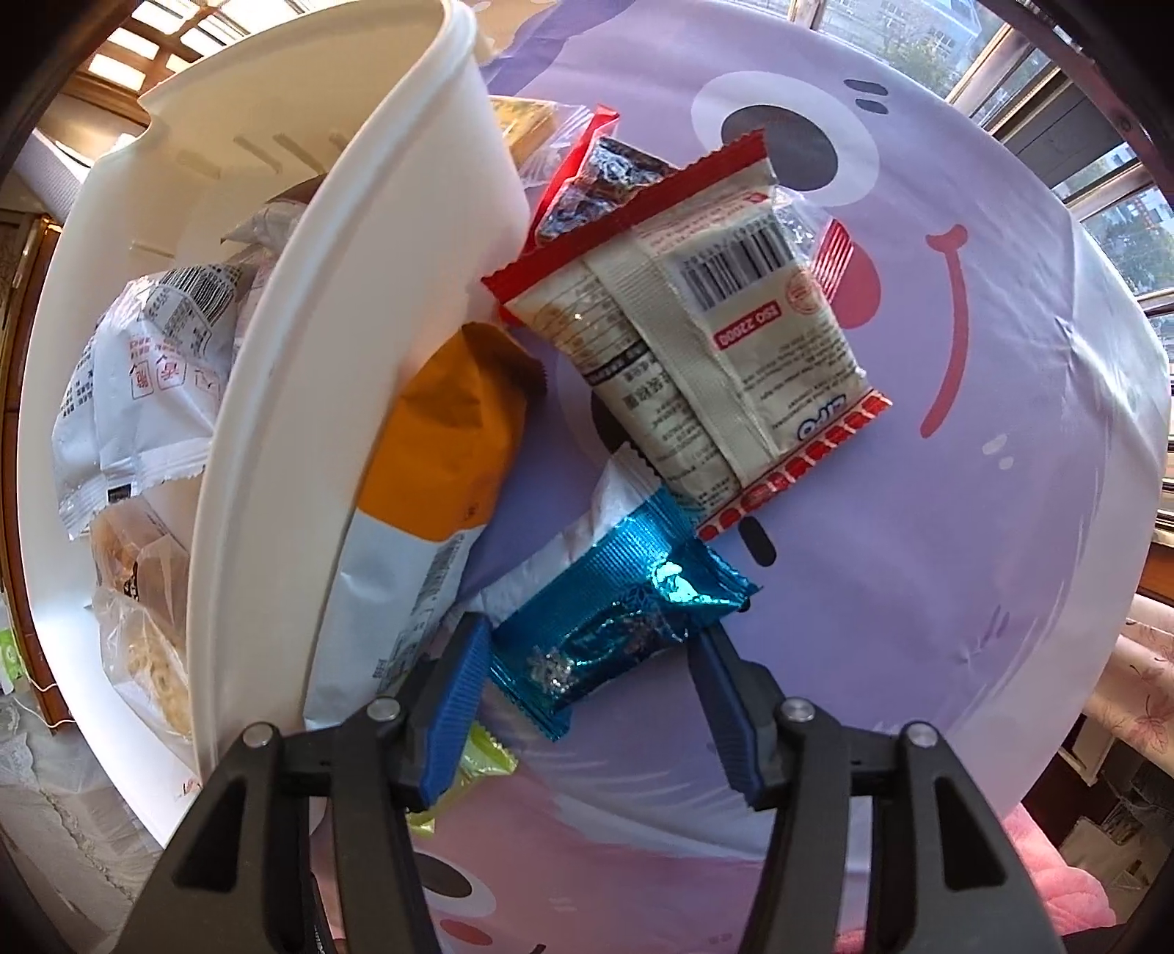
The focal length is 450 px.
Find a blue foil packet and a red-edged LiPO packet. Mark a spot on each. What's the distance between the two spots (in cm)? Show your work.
Blue foil packet: pixel (650, 584), depth ~ 10.1 cm
Red-edged LiPO packet: pixel (666, 263), depth ~ 7.8 cm
Difference in the image plane ~ 6.6 cm
Depth difference = 10.1 - 7.8 = 2.3 cm
Straight-line distance = sqrt(difference in the image plane**2 + depth difference**2) = sqrt(6.6**2 + 2.3**2) = 7.0 cm
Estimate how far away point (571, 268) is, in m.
0.08
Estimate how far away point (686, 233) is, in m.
0.08
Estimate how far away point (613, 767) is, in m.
0.12
